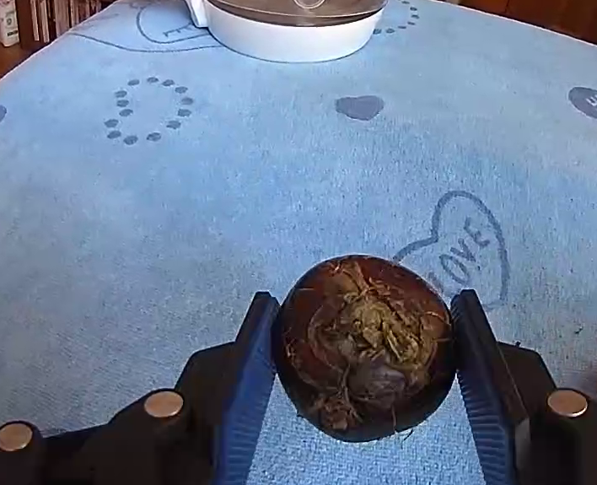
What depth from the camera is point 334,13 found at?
13.08 inches

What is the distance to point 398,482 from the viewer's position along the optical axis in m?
0.17

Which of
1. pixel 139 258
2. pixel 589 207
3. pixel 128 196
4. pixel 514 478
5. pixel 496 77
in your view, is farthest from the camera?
pixel 496 77

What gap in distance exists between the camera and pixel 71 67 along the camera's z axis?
309mm

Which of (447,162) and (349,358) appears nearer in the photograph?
(349,358)

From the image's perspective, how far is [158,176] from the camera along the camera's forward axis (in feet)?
0.83

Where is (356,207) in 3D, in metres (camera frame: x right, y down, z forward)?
(0.029, -0.018, 0.257)

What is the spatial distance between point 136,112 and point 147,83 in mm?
32

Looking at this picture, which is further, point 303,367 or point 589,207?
point 589,207

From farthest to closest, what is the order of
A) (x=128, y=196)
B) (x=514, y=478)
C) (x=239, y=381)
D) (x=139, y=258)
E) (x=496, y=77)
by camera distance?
(x=496, y=77) → (x=128, y=196) → (x=139, y=258) → (x=239, y=381) → (x=514, y=478)

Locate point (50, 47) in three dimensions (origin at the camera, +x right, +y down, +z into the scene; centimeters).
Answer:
(-18.3, -13.2, 32.5)

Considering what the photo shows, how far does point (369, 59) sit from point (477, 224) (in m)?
0.17

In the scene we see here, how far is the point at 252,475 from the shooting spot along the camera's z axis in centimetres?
16.4

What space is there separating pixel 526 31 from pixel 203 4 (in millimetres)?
313

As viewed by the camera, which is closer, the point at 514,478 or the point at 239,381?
the point at 514,478

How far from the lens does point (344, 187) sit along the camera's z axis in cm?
26.5

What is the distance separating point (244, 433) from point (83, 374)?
119 mm

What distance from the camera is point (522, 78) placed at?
0.38 metres

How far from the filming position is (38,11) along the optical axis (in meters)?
1.72

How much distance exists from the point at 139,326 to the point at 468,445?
0.13 m

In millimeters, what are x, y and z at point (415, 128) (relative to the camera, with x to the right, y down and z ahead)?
(71, -69, 307)

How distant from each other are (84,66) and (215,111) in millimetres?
104

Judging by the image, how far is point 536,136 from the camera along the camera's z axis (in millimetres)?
318
